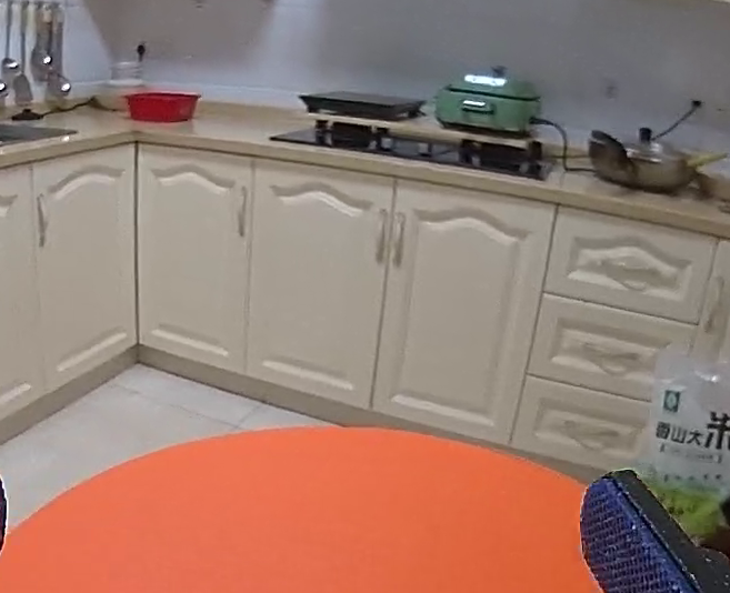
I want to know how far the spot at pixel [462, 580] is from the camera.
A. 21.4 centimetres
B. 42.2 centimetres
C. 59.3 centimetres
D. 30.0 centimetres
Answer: B. 42.2 centimetres
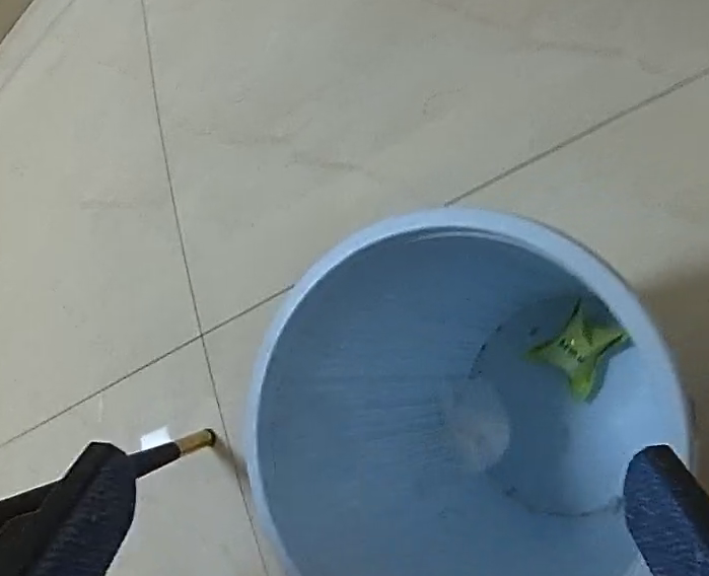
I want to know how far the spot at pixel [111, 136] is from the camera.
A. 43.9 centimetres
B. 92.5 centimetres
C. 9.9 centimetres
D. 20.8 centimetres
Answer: B. 92.5 centimetres
